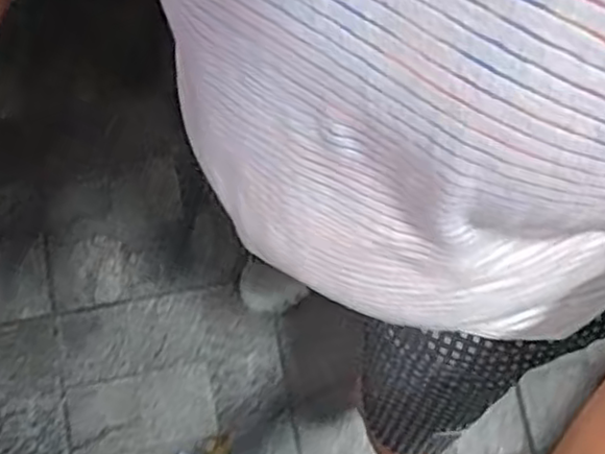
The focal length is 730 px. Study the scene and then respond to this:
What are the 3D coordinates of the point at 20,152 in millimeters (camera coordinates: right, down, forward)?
(-533, -139, 1395)

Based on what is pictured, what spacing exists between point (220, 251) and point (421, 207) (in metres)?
1.050

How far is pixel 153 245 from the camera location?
1362mm

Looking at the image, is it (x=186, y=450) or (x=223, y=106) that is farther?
(x=186, y=450)

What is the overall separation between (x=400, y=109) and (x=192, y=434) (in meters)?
1.119

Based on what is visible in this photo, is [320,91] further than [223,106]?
No

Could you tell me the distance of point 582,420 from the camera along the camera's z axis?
1.227ft

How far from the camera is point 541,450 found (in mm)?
1208

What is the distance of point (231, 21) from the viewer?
0.900 ft

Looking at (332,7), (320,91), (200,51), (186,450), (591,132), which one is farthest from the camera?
(186,450)

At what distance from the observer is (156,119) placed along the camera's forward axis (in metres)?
1.408

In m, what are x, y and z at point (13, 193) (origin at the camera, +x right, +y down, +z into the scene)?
(-0.543, -0.062, 1.382)

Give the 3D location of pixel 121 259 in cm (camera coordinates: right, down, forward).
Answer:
(-33.6, 6.0, 136.1)

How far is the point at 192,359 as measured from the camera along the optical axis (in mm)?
1298

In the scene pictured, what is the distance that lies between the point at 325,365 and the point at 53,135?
0.678m

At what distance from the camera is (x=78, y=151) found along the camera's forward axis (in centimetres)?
140.9

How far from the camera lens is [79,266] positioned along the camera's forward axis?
1.366 metres

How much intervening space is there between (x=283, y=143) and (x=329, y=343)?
39.88 inches

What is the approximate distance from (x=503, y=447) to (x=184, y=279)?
63.1 cm

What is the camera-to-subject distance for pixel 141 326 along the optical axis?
52.06 inches

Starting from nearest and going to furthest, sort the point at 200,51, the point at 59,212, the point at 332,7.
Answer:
the point at 332,7 < the point at 200,51 < the point at 59,212

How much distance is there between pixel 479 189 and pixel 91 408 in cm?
116.9

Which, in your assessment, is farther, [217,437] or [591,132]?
[217,437]
